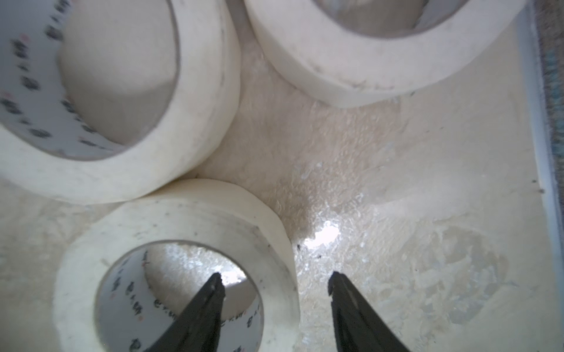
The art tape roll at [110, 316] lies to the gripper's left.
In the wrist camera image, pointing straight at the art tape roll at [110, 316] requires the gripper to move down.
